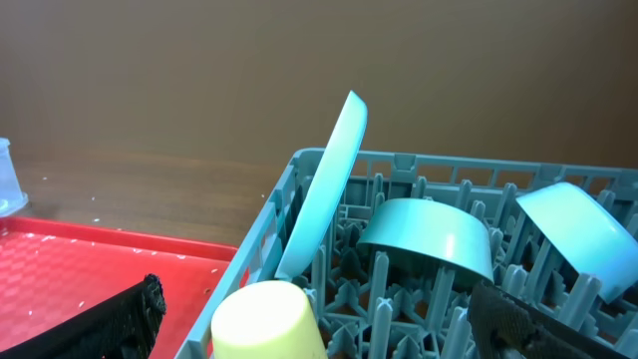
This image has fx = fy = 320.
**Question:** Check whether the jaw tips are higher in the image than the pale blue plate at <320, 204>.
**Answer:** no

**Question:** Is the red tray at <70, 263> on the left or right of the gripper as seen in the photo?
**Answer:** left

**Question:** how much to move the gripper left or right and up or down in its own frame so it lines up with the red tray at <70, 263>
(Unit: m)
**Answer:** left 0.291 m, then down 0.177 m

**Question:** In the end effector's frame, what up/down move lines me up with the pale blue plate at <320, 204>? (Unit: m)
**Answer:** down 0.033 m

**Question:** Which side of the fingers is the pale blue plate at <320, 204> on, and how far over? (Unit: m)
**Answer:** right 0.002 m

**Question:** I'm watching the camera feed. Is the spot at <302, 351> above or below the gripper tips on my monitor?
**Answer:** below

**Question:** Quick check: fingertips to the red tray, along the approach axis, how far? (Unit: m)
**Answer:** 0.228 m

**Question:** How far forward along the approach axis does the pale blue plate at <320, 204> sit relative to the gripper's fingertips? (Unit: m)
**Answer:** 0.114 m

